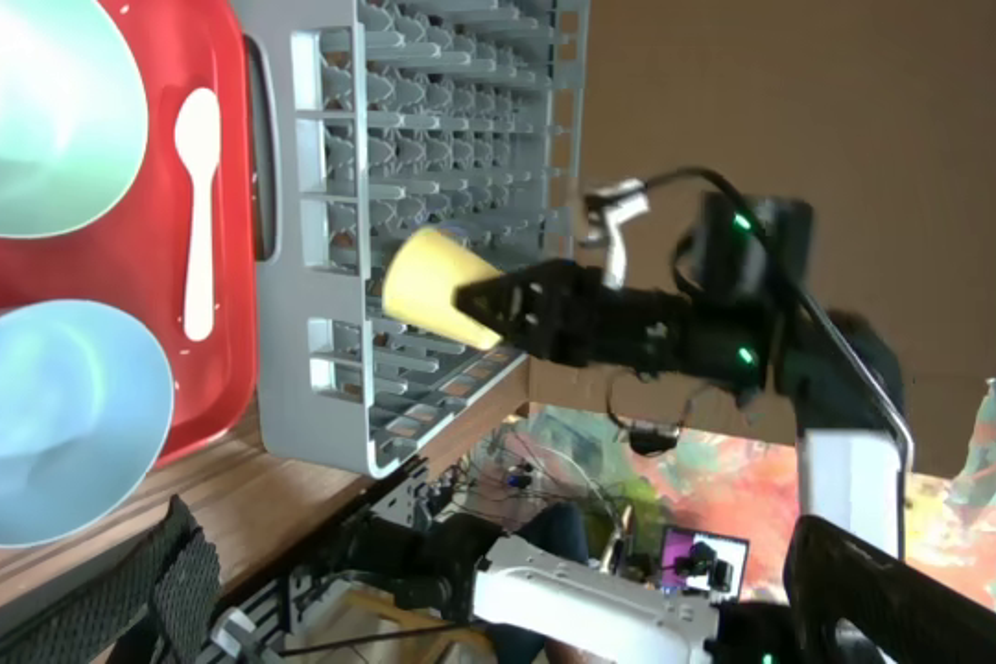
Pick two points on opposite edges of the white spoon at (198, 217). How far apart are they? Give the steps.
True span ~ 15.7 cm
Opposite edges: (198, 89), (198, 340)
Span in pixels = 340 - 89 = 251 px
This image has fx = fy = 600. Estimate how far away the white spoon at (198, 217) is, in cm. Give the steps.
Distance = focal length * true span / span in pixels = 600 * 15.7 / 251 = 37.5 cm
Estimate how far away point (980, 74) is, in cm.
70.4
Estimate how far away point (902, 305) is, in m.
0.79
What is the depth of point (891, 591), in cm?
7.0
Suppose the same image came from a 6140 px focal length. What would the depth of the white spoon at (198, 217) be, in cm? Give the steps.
Distance = focal length * true span / span in pixels = 6140 * 15.7 / 251 = 384.1 cm
